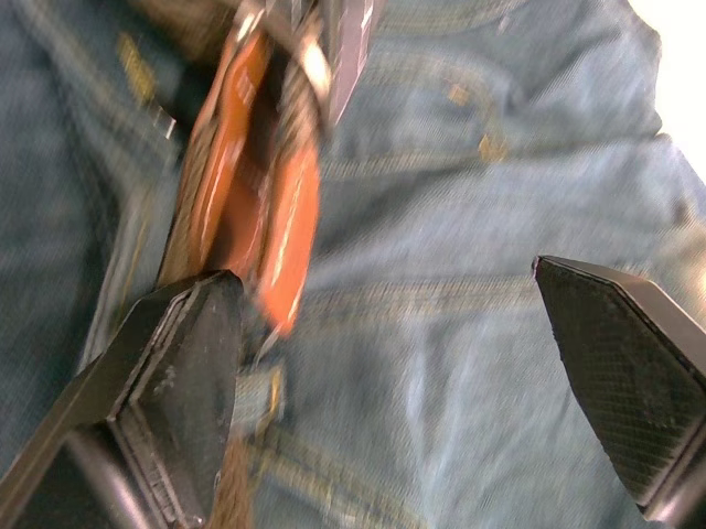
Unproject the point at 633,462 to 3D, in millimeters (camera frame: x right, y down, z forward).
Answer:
(46, 33, 70)

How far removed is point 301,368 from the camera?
13.0 centimetres

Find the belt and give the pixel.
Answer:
[237, 176]

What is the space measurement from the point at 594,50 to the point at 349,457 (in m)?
0.233

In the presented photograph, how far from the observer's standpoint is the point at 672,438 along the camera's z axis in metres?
0.062

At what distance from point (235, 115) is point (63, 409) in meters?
0.065

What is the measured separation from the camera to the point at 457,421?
0.491 ft

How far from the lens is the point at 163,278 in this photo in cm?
8.9

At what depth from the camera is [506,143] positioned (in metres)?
0.202

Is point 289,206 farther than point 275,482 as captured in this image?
No

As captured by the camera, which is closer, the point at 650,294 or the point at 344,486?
the point at 650,294

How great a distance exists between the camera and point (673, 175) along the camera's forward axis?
0.787 feet

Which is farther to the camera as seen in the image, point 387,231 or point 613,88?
point 613,88

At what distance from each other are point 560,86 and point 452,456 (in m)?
0.186

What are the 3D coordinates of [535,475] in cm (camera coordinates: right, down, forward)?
(6.9, 8.1, 16.2)

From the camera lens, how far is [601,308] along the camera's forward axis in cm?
7.7

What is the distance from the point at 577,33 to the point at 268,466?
250mm

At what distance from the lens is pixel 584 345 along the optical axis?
84 mm
